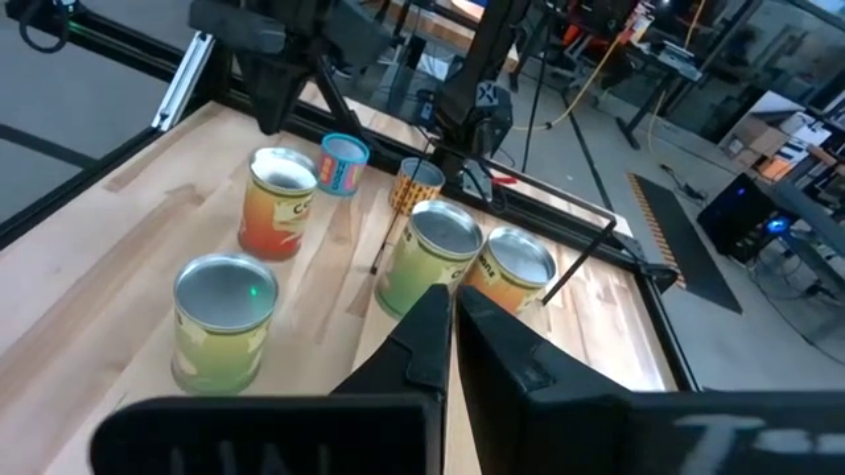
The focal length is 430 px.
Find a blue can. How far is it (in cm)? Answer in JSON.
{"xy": [345, 156], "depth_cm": 54.9}
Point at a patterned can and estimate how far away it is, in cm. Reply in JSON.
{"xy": [283, 173], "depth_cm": 41.1}
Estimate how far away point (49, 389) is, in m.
0.29
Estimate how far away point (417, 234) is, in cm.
34.8
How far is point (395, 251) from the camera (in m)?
0.38
